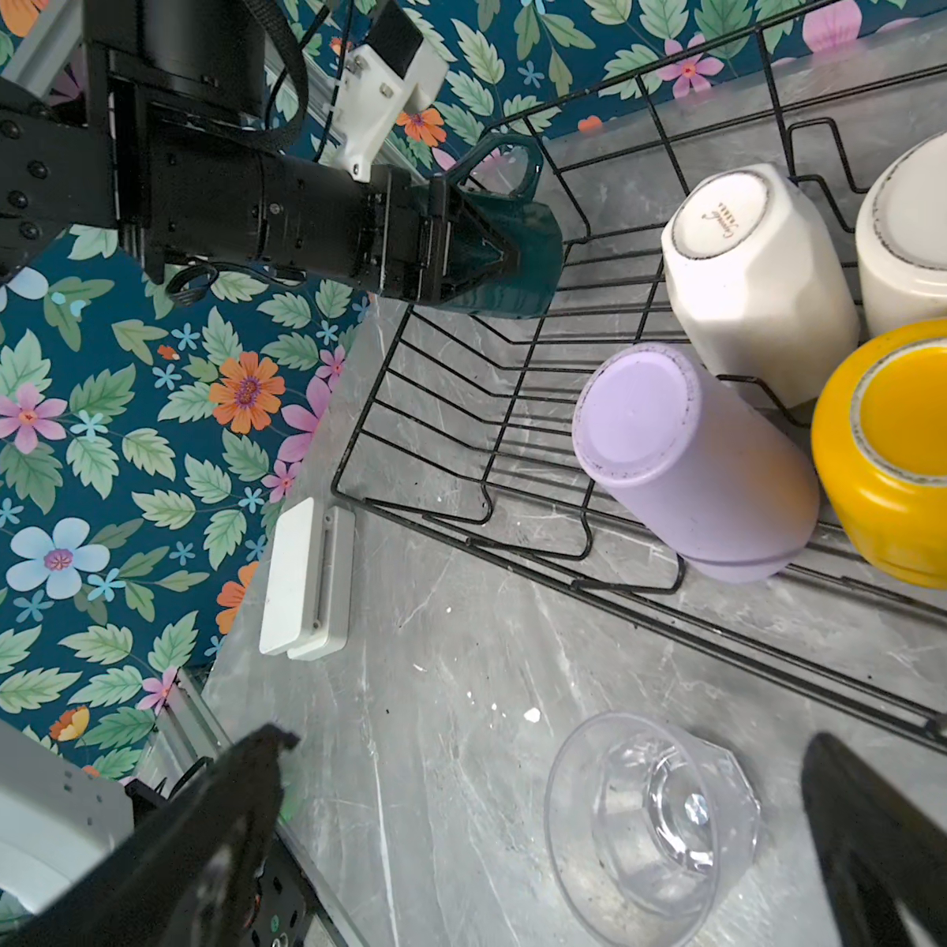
In standard image pixel coordinates, would the check x(the lilac tumbler) > x(the yellow mug) pass?
Answer:
No
Which way, left or right in the camera's view, would the yellow mug move if kicked on the side turned away from the lilac tumbler?
Answer:
Left
